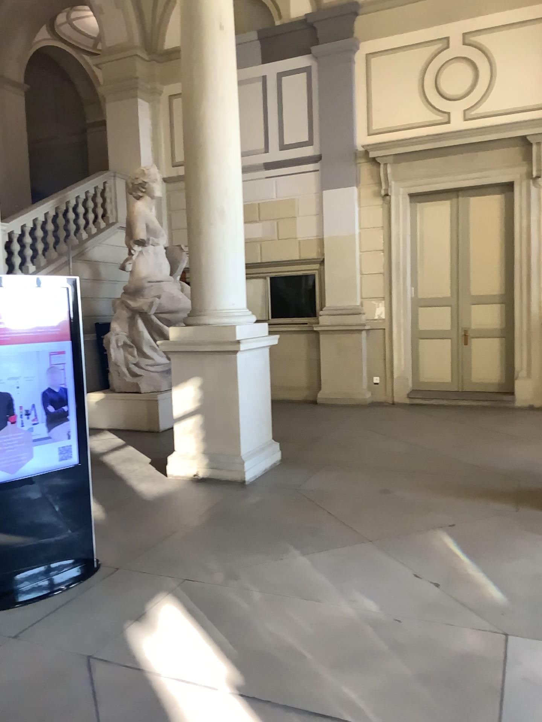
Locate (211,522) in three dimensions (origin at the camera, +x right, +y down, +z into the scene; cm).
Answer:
(-43, 125, 443)

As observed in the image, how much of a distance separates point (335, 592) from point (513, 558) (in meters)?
1.17

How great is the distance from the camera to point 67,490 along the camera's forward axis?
141 inches

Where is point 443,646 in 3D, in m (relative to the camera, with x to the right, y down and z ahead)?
(0.79, 1.33, 2.72)

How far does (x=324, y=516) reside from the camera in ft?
14.7

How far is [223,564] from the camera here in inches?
145

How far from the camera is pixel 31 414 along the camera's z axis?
11.6 feet

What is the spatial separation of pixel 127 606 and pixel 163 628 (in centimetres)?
34

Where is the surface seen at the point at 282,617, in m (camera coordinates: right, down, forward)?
(0.06, 1.34, 3.02)

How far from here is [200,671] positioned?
2.61 m

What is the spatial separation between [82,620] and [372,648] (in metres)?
1.47

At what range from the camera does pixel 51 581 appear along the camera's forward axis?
3350 mm

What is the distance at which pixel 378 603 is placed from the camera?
10.3 feet

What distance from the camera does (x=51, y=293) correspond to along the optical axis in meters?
3.54

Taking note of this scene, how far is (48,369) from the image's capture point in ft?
11.7
